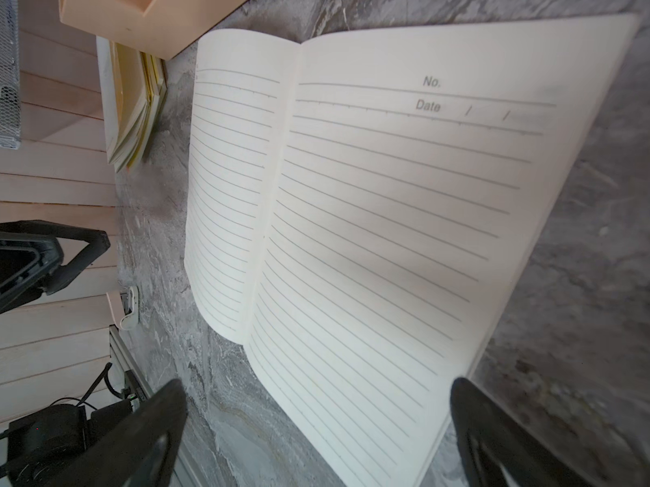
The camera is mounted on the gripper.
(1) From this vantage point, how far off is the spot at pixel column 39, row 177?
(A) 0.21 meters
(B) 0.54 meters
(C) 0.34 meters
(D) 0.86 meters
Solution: (B) 0.54 meters
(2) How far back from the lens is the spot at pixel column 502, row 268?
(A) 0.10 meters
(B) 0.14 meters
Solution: (A) 0.10 meters
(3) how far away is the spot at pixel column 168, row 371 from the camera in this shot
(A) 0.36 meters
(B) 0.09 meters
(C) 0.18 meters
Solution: (A) 0.36 meters
